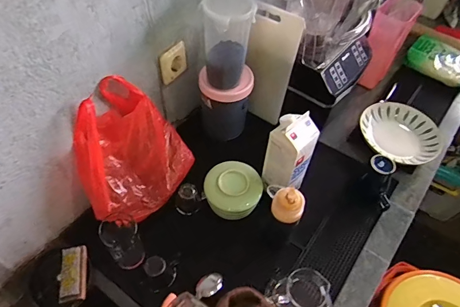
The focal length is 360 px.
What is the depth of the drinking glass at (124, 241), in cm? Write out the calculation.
Endpoints: (116, 219), (130, 269)
Real span ≈ 10.5 cm
Apparent span = √((130 − 116)² + (269 − 219)²) = 52 px
Distance = focal length × real span / apparent span = 360 × 10.5 / 52 = 72.7 cm
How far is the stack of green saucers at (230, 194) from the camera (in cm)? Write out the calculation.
Endpoints: (203, 190), (263, 190)
Real span ≈ 14.0 cm
Apparent span = 263 − 203 = 60 px
Distance = focal length × real span / apparent span = 360 × 14.0 / 60 = 84.0 cm
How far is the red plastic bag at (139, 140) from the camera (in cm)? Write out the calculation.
Endpoints: (80, 102), (164, 203)
Real span ≈ 27.1 cm
Apparent span = √((164 − 80)² + (203 − 102)²) = 131 px
Distance = focal length × real span / apparent span = 360 × 27.1 / 131 = 74.5 cm
